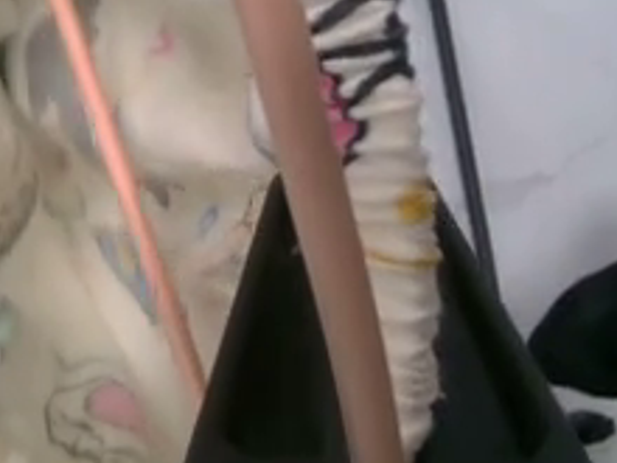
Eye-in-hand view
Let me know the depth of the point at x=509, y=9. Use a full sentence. In this image, the depth of the point at x=509, y=9 is roughly 120.8 cm.
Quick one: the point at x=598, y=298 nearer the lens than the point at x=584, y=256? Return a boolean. True
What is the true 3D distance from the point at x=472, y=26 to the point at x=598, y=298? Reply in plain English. Straight-line distance, the point at x=472, y=26 to the point at x=598, y=298: 53.0 cm.
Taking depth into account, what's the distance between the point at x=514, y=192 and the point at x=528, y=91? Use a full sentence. The real-world distance between the point at x=514, y=192 and the point at x=528, y=91 is approximately 13.9 cm.
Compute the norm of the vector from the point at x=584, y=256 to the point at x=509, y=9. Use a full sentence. The distance separating the point at x=584, y=256 and the point at x=509, y=9 is roughly 34.0 cm.
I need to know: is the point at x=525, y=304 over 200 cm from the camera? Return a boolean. False
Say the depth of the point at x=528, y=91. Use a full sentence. The range from the camera to the point at x=528, y=91 is 120.3 cm.
